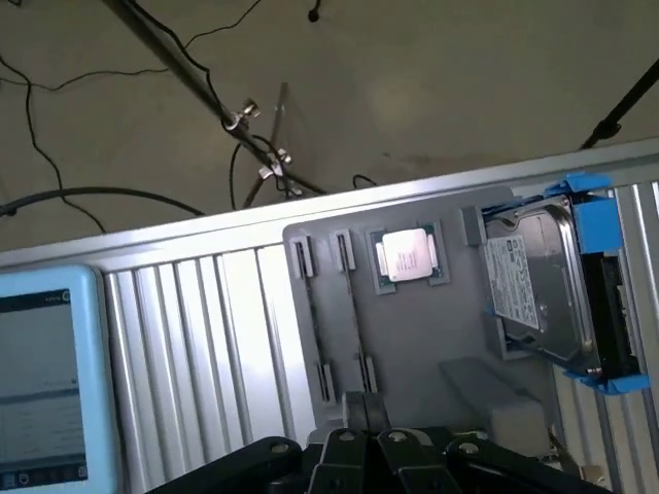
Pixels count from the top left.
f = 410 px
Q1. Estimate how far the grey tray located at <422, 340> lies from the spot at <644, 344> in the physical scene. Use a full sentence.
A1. distance from the spot at <644, 344> to the grey tray located at <422, 340> is roughly 196 mm

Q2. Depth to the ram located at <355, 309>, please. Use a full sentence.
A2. The estimated depth of the ram located at <355, 309> from the camera is 358 mm.

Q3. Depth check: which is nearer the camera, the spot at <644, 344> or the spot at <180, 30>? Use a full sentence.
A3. Of the spot at <644, 344> and the spot at <180, 30>, the camera is closer to the spot at <644, 344>.

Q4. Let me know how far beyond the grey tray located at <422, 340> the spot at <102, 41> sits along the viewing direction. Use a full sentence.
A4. In this image, the spot at <102, 41> is behind the grey tray located at <422, 340> by roughly 928 mm.

